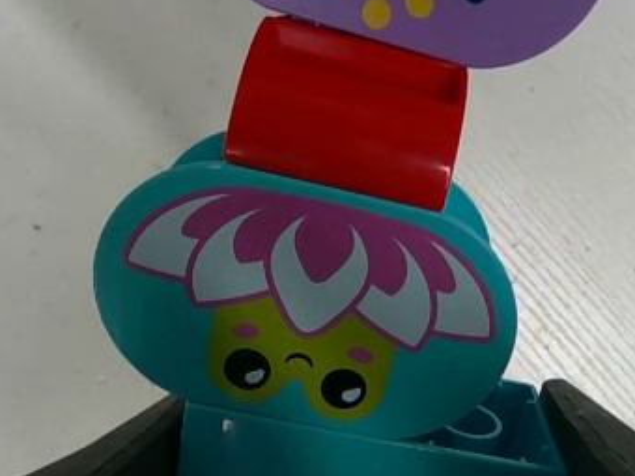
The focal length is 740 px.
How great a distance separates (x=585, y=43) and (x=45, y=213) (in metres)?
0.211

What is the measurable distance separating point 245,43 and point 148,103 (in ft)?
0.136

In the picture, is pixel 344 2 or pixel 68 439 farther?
pixel 68 439

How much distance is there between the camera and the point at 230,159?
10.6 cm

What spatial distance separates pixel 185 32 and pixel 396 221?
0.658ft

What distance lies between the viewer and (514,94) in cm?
27.9

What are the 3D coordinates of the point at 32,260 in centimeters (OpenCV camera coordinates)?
(-10.2, 0.9, 27.9)

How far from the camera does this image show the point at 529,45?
11.2 cm

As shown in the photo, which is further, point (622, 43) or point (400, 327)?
point (622, 43)

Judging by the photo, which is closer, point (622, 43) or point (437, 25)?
point (437, 25)

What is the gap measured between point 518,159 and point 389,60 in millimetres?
179

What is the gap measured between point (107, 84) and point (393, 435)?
206mm

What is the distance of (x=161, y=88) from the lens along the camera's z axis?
0.923 ft

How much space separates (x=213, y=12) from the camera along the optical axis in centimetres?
28.2

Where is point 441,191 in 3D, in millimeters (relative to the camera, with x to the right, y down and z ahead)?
(18, -7, 104)

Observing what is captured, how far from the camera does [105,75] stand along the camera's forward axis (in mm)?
282

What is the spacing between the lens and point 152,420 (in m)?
0.123

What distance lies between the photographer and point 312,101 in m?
0.105

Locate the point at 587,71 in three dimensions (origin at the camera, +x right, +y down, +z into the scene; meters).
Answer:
(0.104, -0.064, 0.279)

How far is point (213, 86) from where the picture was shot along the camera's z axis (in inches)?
11.07
